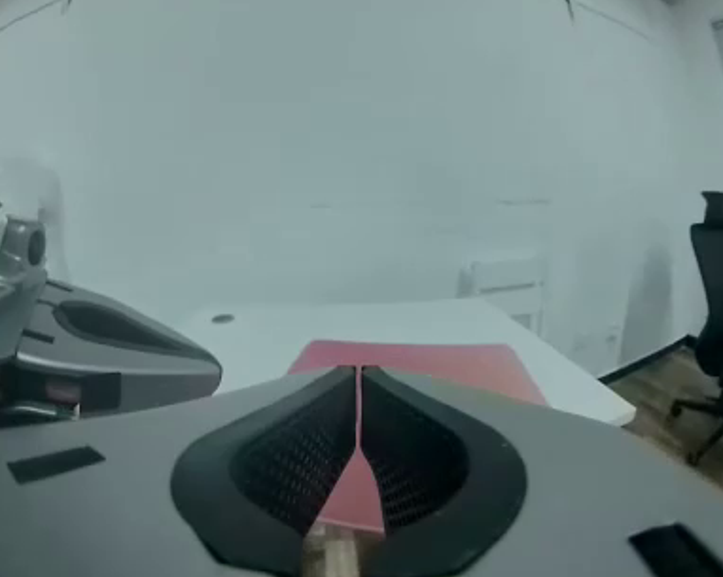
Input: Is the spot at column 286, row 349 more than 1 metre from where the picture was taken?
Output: no
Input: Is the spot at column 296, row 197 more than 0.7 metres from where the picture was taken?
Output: yes
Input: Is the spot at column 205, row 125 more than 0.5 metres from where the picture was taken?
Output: yes
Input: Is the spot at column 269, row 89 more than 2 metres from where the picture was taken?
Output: no
